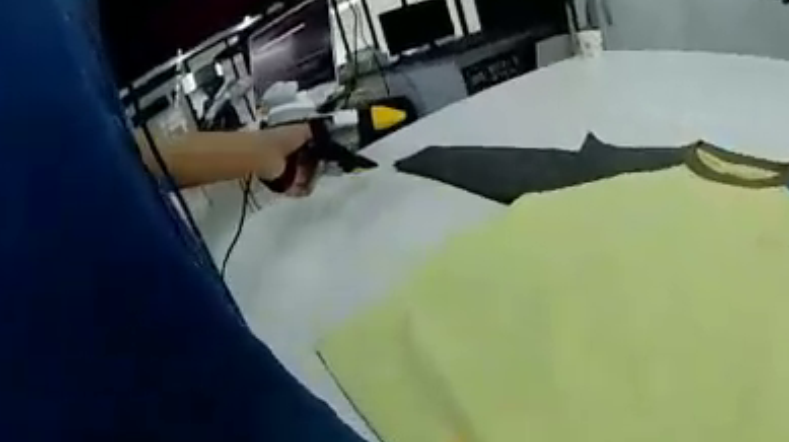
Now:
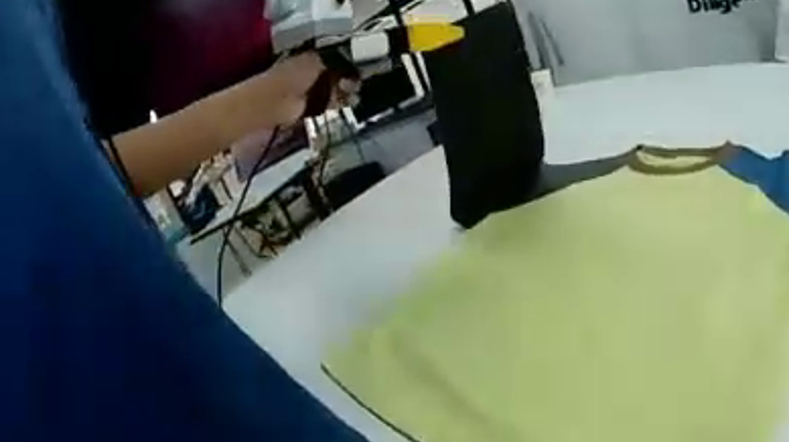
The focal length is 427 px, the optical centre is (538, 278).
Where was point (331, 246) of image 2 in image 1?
[346, 197]
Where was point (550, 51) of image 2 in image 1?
[599, 9]
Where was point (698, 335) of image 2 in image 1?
[751, 405]
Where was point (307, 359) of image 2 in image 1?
[300, 339]
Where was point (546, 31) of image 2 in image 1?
out of view
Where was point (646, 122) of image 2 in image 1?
[701, 110]
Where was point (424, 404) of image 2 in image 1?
[429, 428]
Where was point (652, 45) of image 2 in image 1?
[704, 21]
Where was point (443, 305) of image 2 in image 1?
[460, 299]
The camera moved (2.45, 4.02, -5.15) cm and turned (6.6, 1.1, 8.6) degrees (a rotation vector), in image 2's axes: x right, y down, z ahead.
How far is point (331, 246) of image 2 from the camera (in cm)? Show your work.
In image 1: (346, 197)
Lens distortion: too large to triangulate
Depth ≈ 66.1 cm
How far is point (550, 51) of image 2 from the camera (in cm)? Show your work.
In image 1: (599, 9)
Lens distortion: too large to triangulate
Depth ≈ 265.2 cm
